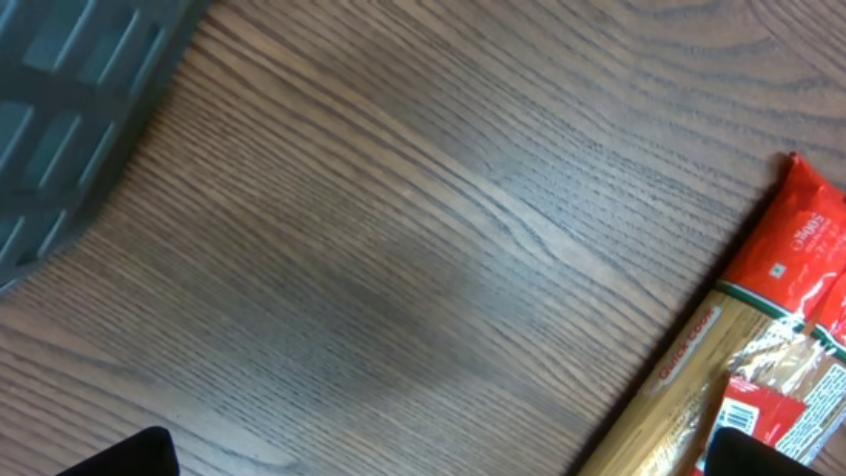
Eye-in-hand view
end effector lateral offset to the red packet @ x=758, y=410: Right by 136 mm
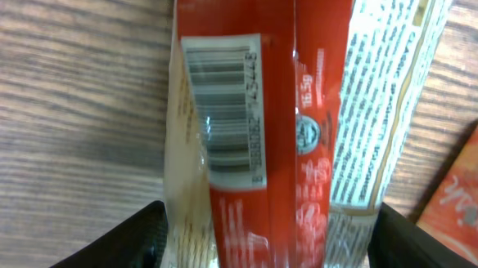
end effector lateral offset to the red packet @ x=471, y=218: Right by 79 mm
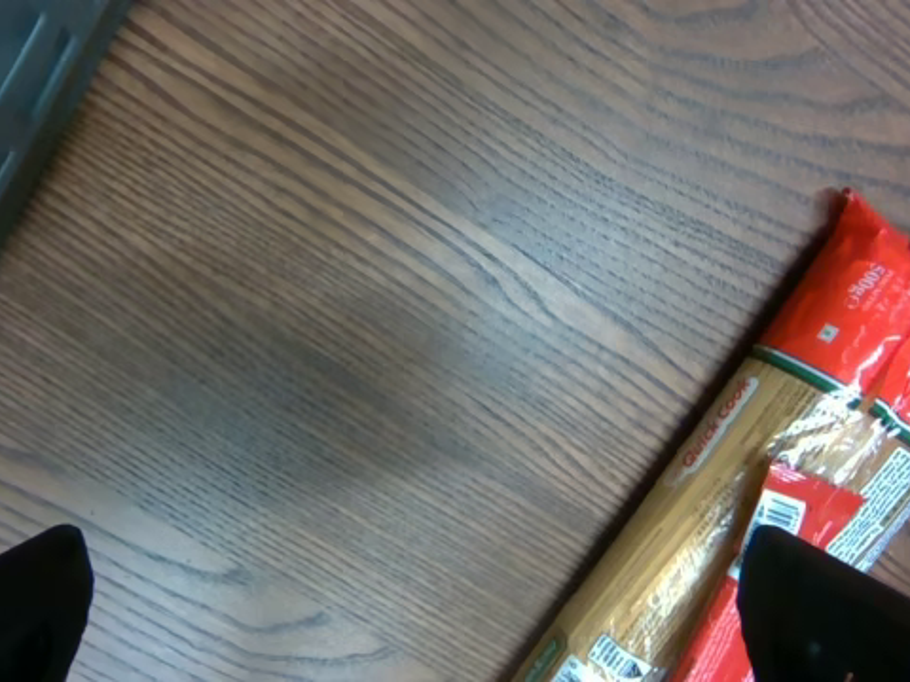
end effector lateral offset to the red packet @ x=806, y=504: Right by 136 mm
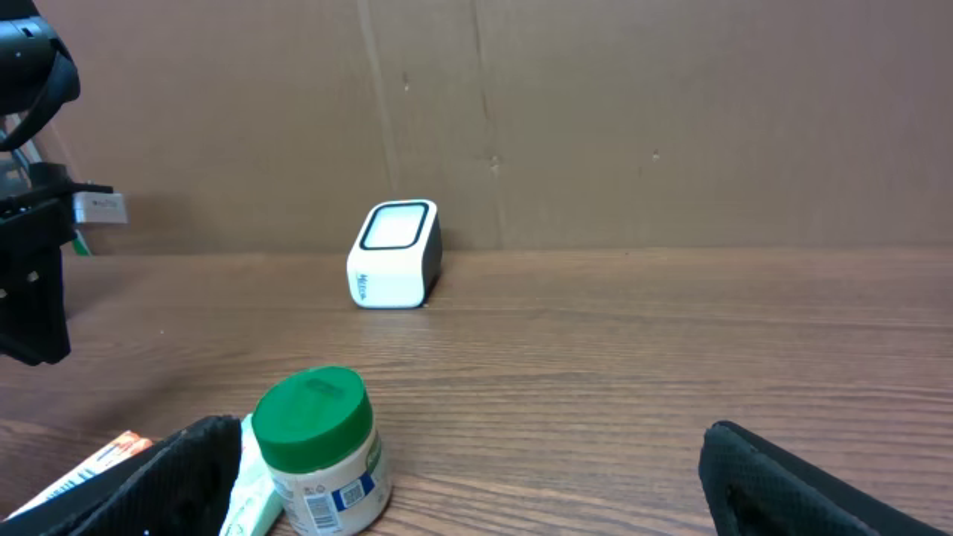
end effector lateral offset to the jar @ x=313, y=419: Left by 89 mm
